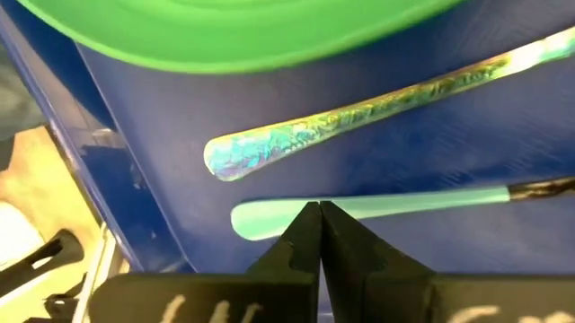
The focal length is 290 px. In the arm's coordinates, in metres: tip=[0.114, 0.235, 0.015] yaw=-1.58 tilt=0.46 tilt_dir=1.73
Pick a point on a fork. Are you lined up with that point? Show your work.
Fork: pixel (359, 117)
Spot straight below the gripper: (333, 190)
Gap right in the picture ≈ 0.008 m
Gap up in the picture ≈ 0.033 m
Picture right, in the arm's axes = (cos(yaw), sin(yaw)) = (cos(-1.58), sin(-1.58)) = (-0.009, -1.000)
Picture up, in the arm's axes = (-sin(yaw), cos(yaw)) = (1.000, -0.009)
Move = gap right · picture right + gap up · picture up = 0.008 · (-0.009, -1.000) + 0.033 · (1.000, -0.009) = (0.033, -0.008) m
Goal = tip + move = (0.114, 0.235) + (0.033, -0.008) = (0.147, 0.227) m
Distance to move = √(0.033² + (-0.008)²) = 0.034 m
Lined up (within 0.02 m)? 0.034 ≥ 0.02, so no
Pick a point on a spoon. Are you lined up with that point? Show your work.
Spoon: pixel (404, 205)
Spot straight below the gripper: (333, 190)
Gap right in the picture ≈ 0.029 m
Gap up in the picture ≈ 0.000 m
Picture right, in the arm's axes = (cos(yaw), sin(yaw)) = (cos(-1.58), sin(-1.58)) = (-0.009, -1.000)
Picture up, in the arm's axes = (-sin(yaw), cos(yaw)) = (1.000, -0.009)
Move = gap right · picture right + gap up · picture up = 0.029 · (-0.009, -1.000) + 0.000 · (1.000, -0.009) = (0.000, -0.029) m
Goal = tip + move = (0.114, 0.235) + (0.000, -0.029) = (0.114, 0.206) m
Distance to move = √(0.000² + (-0.029)²) = 0.029 m
Lined up (within 0.02 m)? 0.029 ≥ 0.02, so no
